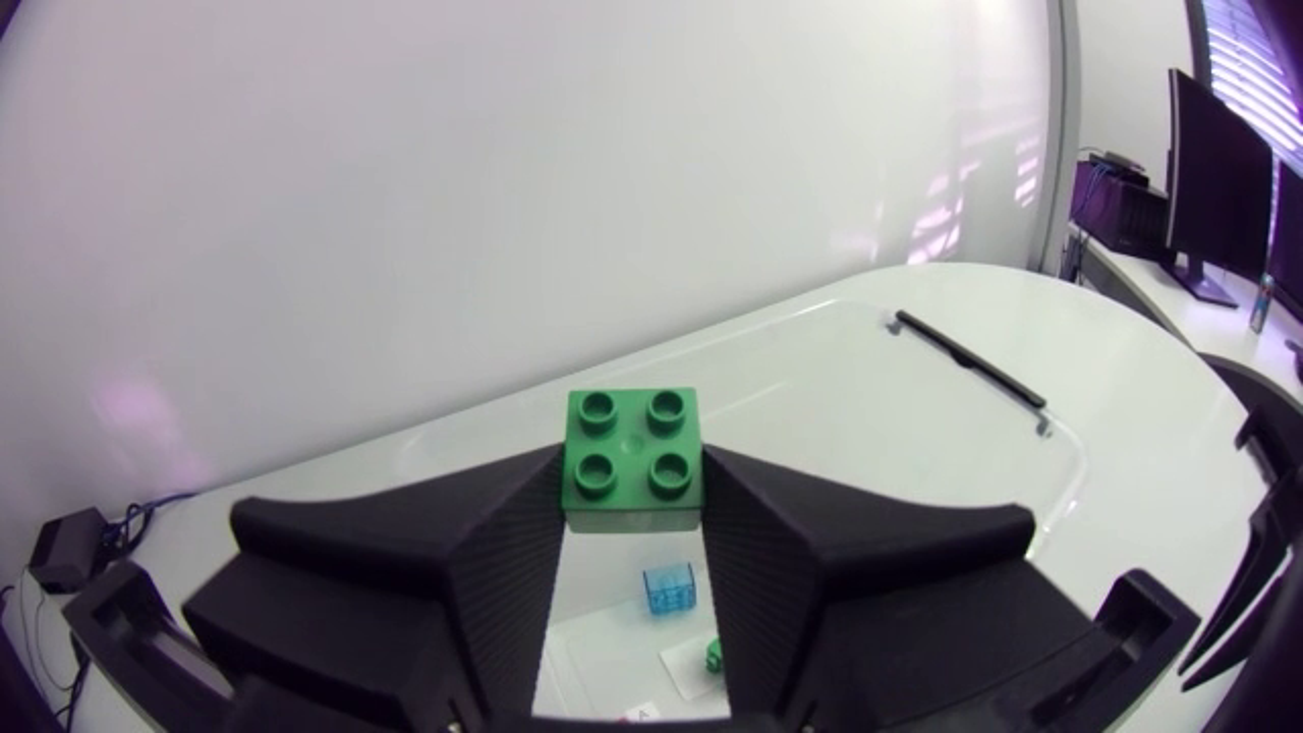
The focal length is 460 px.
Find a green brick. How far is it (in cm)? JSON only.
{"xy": [632, 485], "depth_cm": 9.6}
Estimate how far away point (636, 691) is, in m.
0.23
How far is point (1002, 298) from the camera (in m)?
0.58
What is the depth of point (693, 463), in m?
0.10
